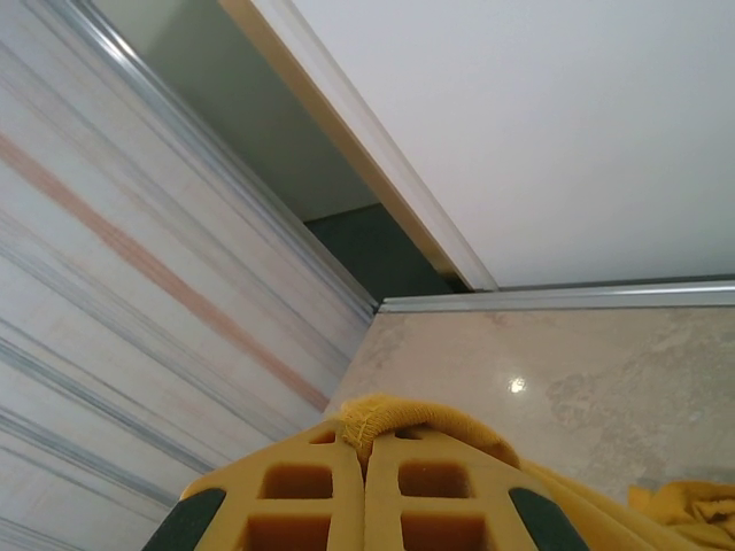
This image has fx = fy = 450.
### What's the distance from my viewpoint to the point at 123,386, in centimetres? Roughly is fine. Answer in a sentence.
Seen from the camera, the point at 123,386 lies at a depth of 74cm.

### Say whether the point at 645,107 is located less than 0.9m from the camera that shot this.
yes

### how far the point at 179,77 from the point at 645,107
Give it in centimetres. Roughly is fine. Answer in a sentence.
As the crow flies, the point at 179,77 to the point at 645,107 is 322cm.

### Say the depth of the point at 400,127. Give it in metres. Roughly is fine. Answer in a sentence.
The point at 400,127 appears at a camera distance of 0.73m.

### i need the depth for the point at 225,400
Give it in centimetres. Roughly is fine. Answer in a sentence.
The estimated depth of the point at 225,400 from the camera is 86cm.

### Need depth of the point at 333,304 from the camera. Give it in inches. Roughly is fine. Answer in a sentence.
The depth of the point at 333,304 is 41in.

